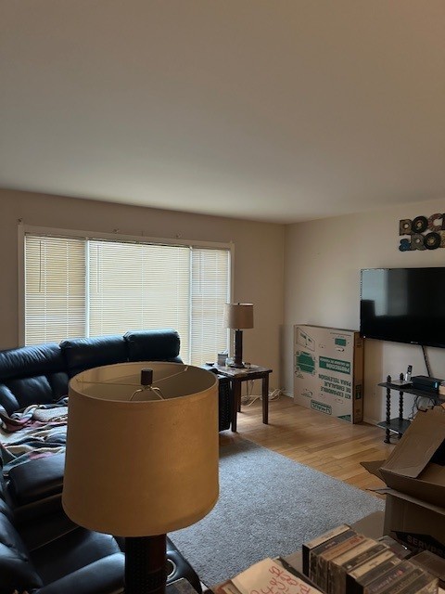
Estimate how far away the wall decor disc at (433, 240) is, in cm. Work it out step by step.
Edge pixels: (432, 231), (432, 250)
Real size ≈ 18.7 cm
Size in pixels = 250 − 231 = 19 px
Focal length ≈ 420 px
Distance = focal length × real size ÷ size in pixels = 420 × 18.7 ÷ 19 = 413.4 cm
